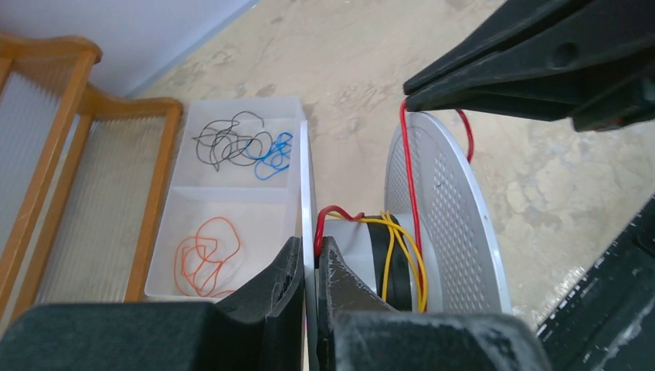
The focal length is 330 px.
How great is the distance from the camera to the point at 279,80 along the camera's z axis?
1.872ft

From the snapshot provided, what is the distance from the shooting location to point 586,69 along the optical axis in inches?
5.36

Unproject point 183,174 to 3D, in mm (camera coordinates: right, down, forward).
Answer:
(-218, -21, 482)

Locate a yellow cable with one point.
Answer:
(408,252)

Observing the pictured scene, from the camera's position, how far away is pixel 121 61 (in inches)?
22.82

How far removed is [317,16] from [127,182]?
0.44 meters

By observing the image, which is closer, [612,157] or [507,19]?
[507,19]

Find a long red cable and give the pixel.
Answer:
[409,178]

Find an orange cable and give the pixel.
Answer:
(204, 251)

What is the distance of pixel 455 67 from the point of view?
0.500 ft

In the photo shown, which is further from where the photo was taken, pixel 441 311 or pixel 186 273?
pixel 186 273

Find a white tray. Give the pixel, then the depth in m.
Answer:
(166, 227), 0.456 m

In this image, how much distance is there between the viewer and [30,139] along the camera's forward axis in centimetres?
48.4

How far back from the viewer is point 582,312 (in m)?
0.38

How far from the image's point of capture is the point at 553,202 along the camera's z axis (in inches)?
17.01

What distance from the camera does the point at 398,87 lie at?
0.53 metres

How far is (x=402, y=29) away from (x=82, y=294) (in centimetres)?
65.2

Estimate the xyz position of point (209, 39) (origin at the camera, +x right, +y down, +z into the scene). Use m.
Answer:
(-0.236, -0.285, 0.632)

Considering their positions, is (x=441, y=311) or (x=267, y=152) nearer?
(x=441, y=311)

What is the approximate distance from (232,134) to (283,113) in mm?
90

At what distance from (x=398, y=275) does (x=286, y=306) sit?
0.329ft

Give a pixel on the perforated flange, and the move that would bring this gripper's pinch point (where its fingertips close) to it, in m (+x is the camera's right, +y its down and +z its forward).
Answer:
(452,225), offset (0.059, -0.009, -0.006)
